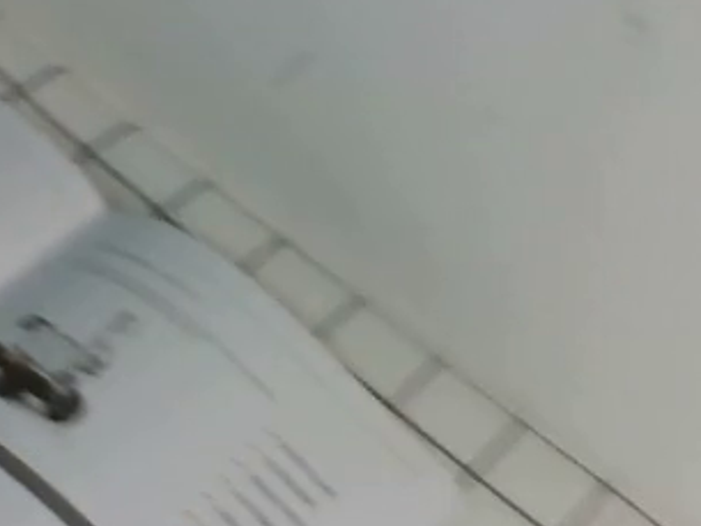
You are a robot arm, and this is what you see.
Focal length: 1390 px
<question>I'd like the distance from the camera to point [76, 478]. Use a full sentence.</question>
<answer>Looking through the camera, point [76, 478] is about 513 mm away.</answer>
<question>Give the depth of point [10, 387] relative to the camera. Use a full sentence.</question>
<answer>Measured from the camera, point [10, 387] is 528 mm away.</answer>
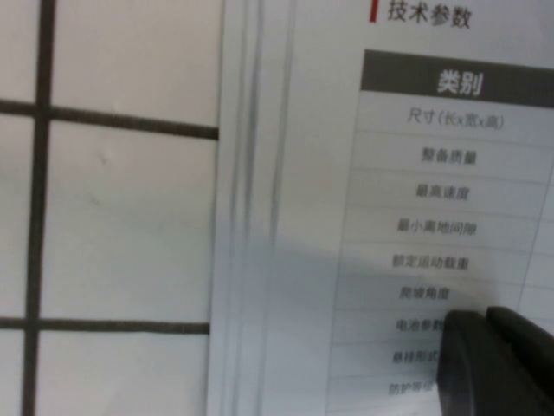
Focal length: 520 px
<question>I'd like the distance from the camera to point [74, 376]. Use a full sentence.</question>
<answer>Looking through the camera, point [74, 376] is about 108 mm away.</answer>
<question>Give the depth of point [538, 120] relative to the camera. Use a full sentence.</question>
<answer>Measured from the camera, point [538, 120] is 105 mm away.</answer>
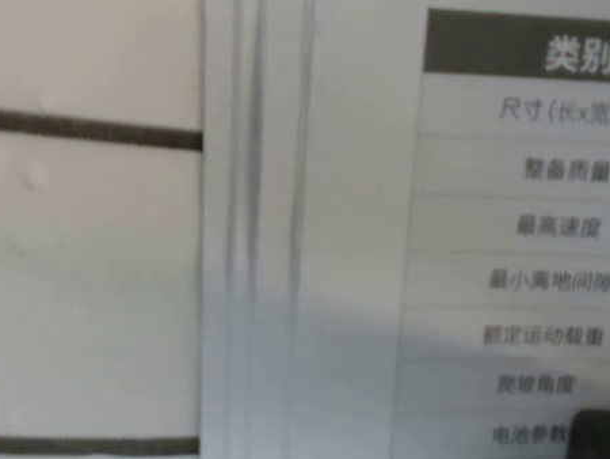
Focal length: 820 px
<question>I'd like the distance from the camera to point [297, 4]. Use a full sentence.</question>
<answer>Looking through the camera, point [297, 4] is about 99 mm away.</answer>
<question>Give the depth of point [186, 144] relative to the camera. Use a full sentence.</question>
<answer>Measured from the camera, point [186, 144] is 103 mm away.</answer>
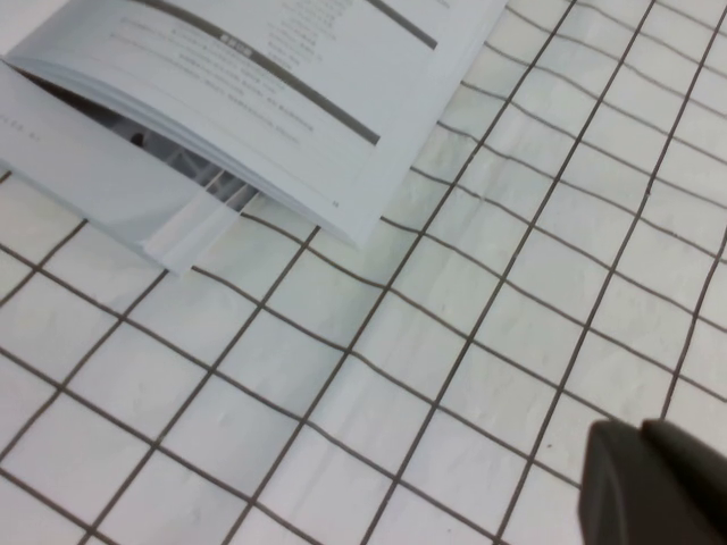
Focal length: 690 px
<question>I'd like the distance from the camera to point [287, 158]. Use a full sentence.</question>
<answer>Looking through the camera, point [287, 158] is about 361 mm away.</answer>
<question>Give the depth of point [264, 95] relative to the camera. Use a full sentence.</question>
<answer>Measured from the camera, point [264, 95] is 367 mm away.</answer>
